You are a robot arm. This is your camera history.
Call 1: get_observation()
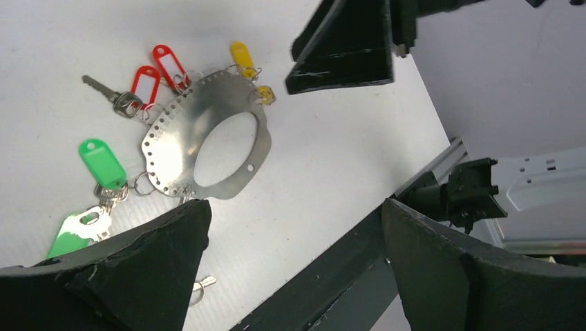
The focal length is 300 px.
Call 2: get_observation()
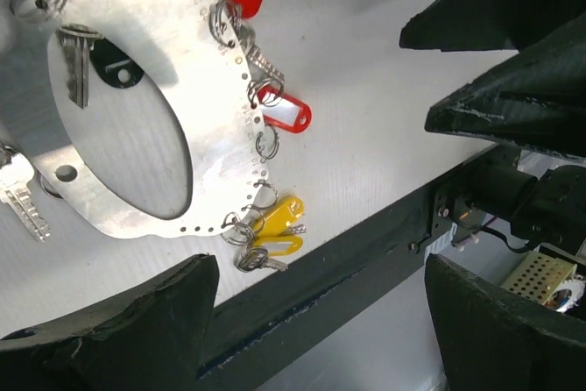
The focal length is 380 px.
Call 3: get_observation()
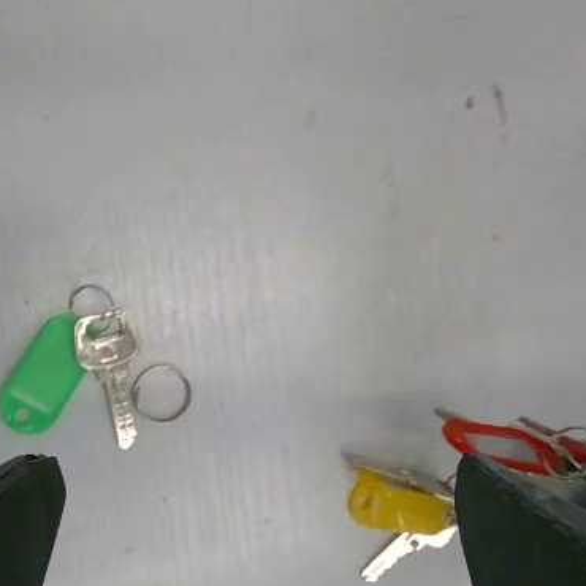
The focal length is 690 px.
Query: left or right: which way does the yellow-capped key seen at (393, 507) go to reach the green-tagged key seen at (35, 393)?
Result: Left.
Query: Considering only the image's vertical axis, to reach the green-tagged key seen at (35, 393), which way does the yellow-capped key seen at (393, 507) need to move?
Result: Up.
